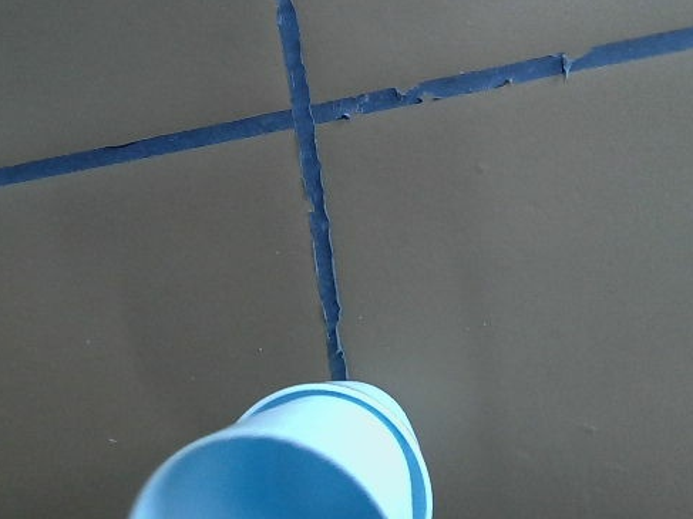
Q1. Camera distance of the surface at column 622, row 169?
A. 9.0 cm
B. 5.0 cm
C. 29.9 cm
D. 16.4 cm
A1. C. 29.9 cm

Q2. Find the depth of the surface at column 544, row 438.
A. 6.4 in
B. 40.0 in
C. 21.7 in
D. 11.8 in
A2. D. 11.8 in

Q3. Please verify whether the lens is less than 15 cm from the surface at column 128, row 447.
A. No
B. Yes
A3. A. No

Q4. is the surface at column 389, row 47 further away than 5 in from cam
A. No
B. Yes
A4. B. Yes

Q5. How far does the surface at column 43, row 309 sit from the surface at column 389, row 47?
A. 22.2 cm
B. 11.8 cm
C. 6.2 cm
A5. A. 22.2 cm

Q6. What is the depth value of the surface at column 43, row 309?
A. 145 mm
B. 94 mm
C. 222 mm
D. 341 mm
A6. D. 341 mm

